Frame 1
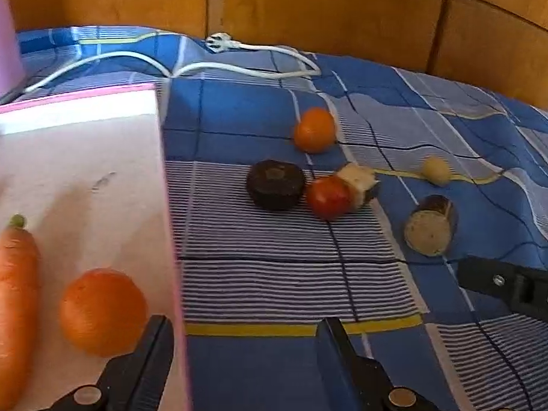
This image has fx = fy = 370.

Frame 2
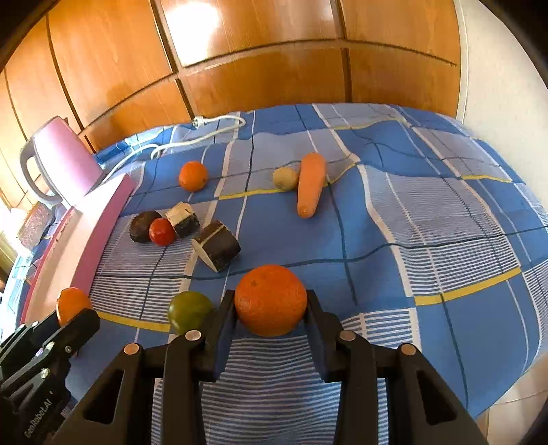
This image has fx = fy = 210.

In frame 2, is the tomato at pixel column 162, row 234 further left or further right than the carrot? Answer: left
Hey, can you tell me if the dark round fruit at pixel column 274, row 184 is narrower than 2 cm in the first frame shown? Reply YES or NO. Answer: NO
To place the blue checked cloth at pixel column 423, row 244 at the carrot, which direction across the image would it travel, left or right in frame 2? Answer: left
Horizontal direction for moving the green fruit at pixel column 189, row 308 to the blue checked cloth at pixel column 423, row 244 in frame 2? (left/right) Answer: right
